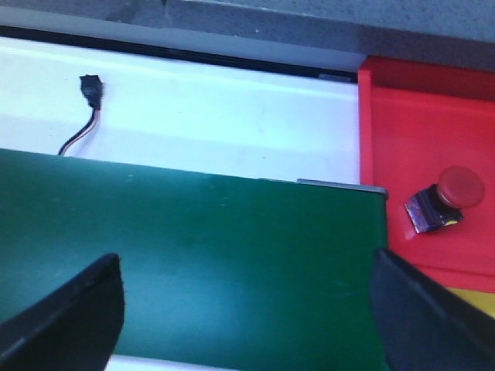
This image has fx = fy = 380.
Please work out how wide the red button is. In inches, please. Around 1.4 in.
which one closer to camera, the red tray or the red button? The red button.
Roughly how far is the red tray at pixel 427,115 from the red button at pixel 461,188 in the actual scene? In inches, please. Around 6.0 in.
